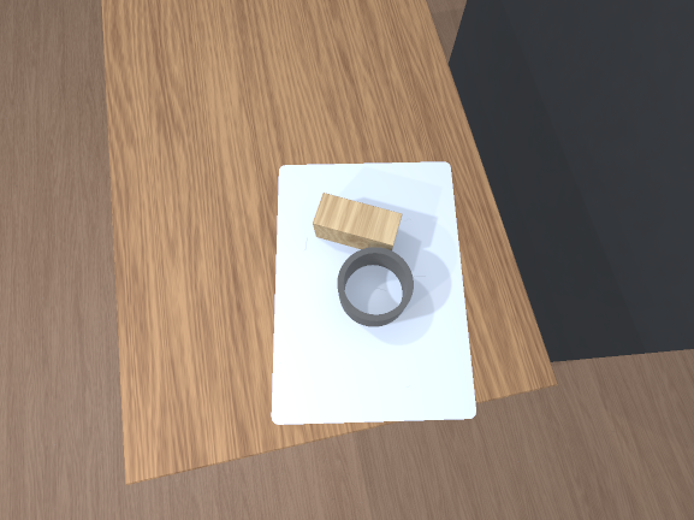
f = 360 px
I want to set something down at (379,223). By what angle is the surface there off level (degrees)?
~0 deg
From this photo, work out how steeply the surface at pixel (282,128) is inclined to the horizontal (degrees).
~0 deg
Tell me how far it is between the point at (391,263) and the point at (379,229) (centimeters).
~4.5 cm
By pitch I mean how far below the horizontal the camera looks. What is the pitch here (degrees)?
~71 deg
